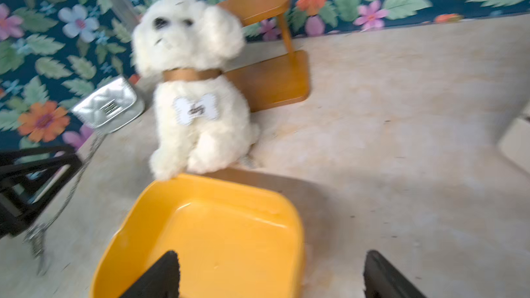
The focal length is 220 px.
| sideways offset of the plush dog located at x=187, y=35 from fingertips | 0.09 m left |
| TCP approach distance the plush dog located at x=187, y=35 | 0.23 m |
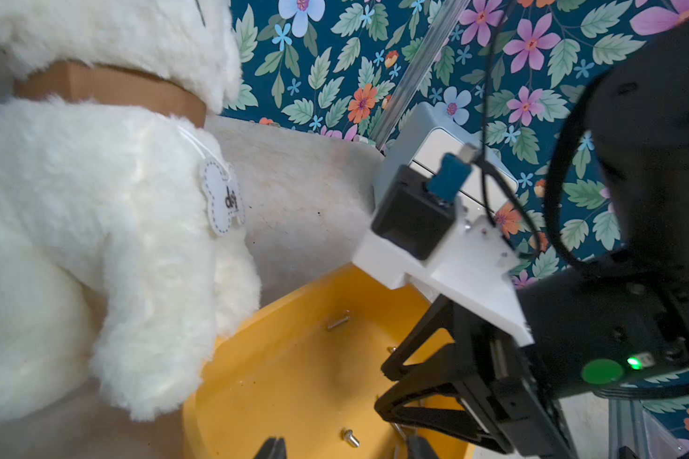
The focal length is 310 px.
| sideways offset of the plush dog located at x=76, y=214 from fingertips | 0.12 m left |
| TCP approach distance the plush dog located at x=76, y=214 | 0.07 m |
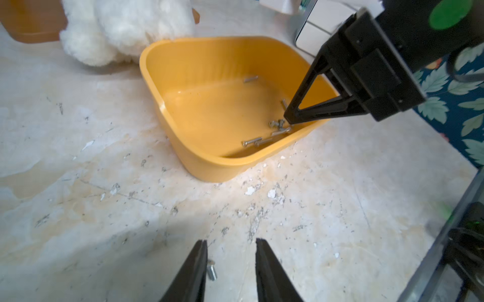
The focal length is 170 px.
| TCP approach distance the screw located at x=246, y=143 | 0.14 m |
